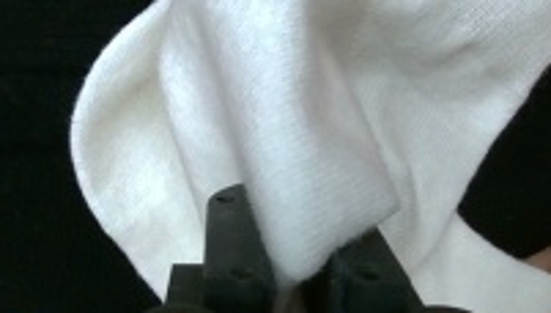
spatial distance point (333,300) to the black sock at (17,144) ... 9.7 centimetres
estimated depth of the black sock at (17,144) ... 14.1 centimetres
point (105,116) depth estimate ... 12.1 centimetres
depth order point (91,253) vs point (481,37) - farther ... point (91,253)
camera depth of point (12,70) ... 14.5 centimetres
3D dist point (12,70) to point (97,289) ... 5.8 centimetres
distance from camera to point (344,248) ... 8.5 centimetres
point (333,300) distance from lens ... 7.7 centimetres
